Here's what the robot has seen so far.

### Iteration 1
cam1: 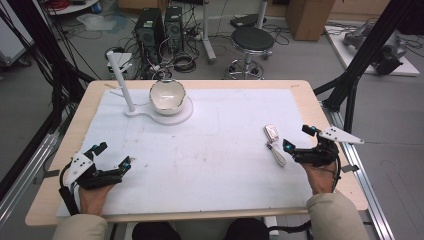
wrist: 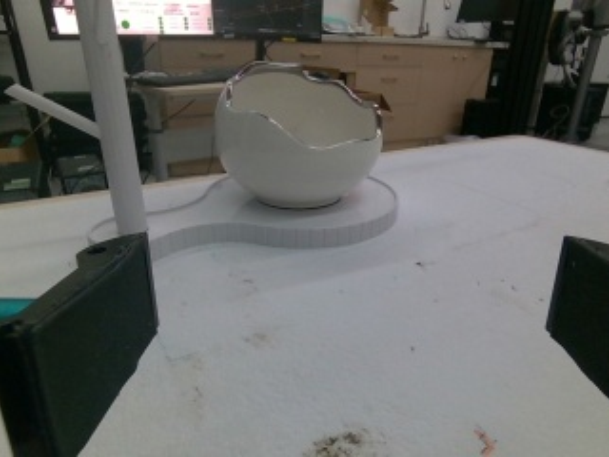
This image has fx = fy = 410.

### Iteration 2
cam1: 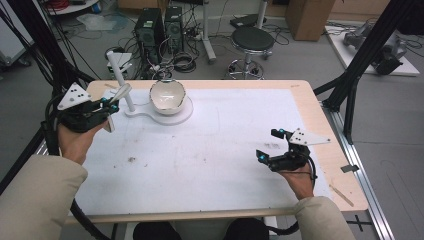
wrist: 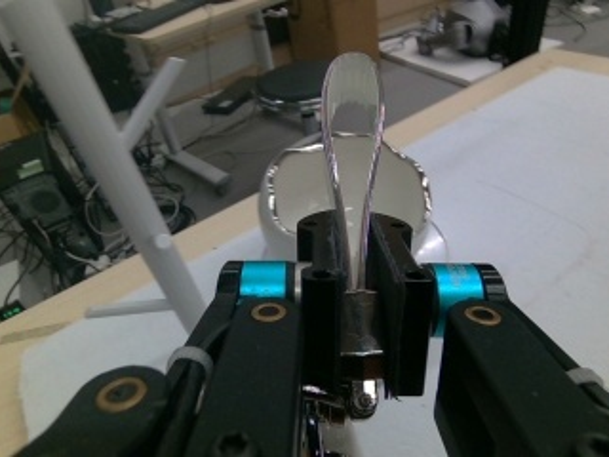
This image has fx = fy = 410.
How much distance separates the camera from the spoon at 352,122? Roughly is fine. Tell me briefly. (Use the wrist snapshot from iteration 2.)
13 cm or so.

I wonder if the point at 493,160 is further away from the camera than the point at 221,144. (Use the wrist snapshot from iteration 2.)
nope

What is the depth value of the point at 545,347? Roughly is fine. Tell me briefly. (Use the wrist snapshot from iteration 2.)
It's 6 cm away.

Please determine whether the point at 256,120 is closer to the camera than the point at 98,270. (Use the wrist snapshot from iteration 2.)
nope

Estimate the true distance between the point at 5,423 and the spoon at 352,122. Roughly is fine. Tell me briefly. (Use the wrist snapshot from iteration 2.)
37 cm or so.

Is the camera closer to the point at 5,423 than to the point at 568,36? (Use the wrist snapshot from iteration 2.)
yep

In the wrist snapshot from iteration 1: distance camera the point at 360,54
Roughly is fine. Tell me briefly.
I'd say 277 cm.

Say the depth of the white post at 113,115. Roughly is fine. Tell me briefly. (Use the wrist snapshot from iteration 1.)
It's roughly 25 cm from the lens.

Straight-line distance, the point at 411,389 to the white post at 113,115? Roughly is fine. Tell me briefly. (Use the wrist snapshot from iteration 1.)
roughly 22 cm

